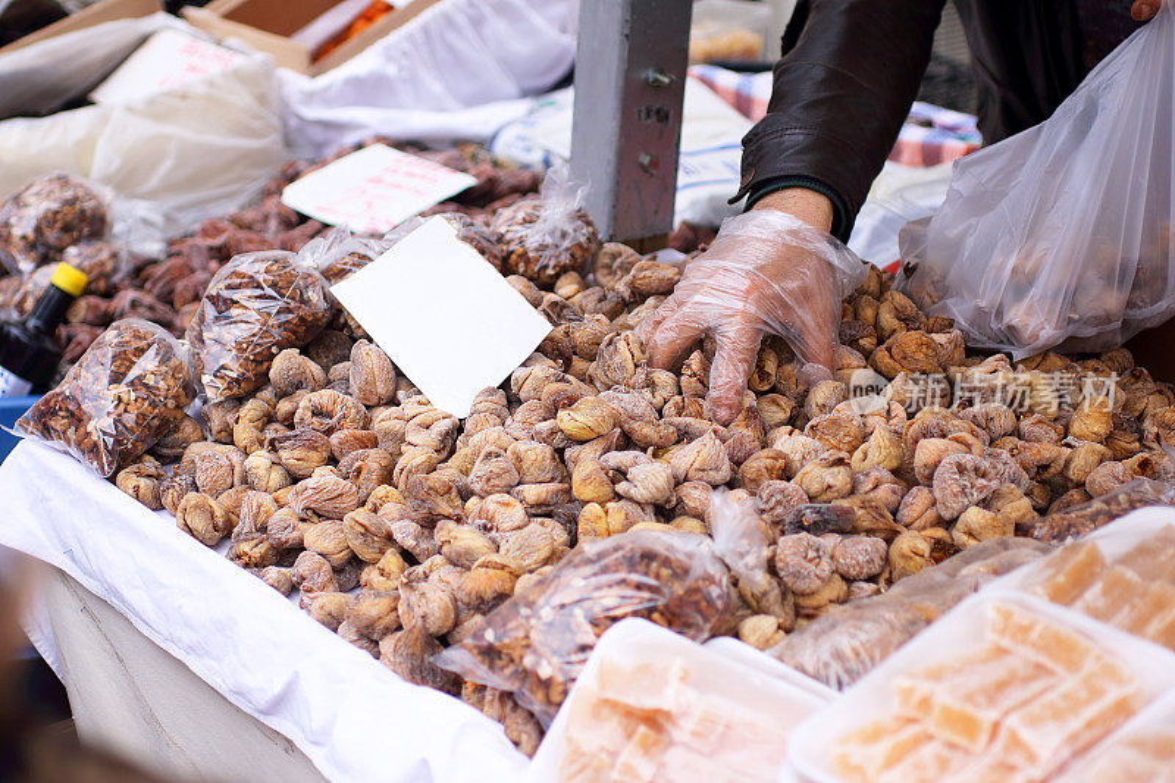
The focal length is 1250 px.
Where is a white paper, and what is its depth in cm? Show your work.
Pixel: (442, 315)
Edge pixels: (372, 262), (513, 367)
Apparent span = sqrt((513 - 372)^2 + (367 - 262)^2) = 176 px
Real span: about 13.1 cm
Distance from the camera = focal length * real span / apparent span = 1250 * 13.1 / 176 = 93.0 cm
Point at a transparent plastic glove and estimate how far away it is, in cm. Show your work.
Pixel: (754, 301)
Edge pixels: (657, 366), (842, 246)
Apparent span = sqrt((842 - 657)^2 + (366 - 246)^2) = 221 px
Real span: about 15.6 cm
Distance from the camera = focal length * real span / apparent span = 1250 * 15.6 / 221 = 88.2 cm
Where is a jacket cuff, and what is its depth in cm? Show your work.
Pixel: (807, 166)
Edge pixels: (743, 138), (868, 191)
Apparent span = sqrt((868 - 743)^2 + (191 - 138)^2) = 136 px
Real span: about 10.5 cm
Distance from the camera = focal length * real span / apparent span = 1250 * 10.5 / 136 = 96.5 cm
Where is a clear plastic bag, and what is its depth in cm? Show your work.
Pixel: (588, 610)
Edge pixels: (447, 669), (717, 557)
Apparent span = sqrt((717 - 447)^2 + (669 - 557)^2) = 292 px
Real span: about 15.0 cm
Distance from the camera = focal length * real span / apparent span = 1250 * 15.0 / 292 = 64.2 cm
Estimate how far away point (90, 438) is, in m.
0.852
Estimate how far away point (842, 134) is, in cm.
97.5
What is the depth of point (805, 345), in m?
0.888
